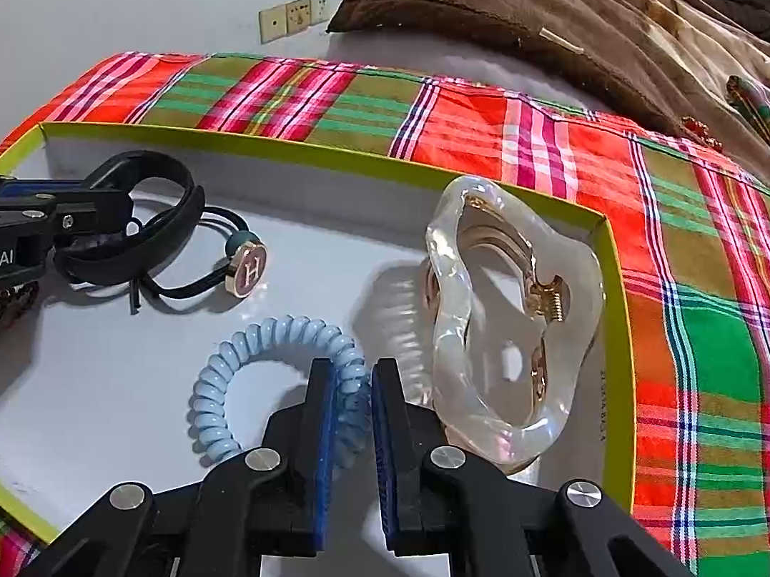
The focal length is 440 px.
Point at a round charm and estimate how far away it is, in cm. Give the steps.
Position in the image: (247, 265)
Edges: (233, 294), (259, 241)
Size in pixels = sqrt((259 - 233)^2 + (294 - 241)^2) = 59 px
Real size ≈ 2.1 cm
Distance from the camera = focal length * real size / size in pixels = 440 * 2.1 / 59 = 15.7 cm
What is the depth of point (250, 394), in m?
0.131
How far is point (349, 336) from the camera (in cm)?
14.4
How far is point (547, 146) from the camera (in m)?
0.217
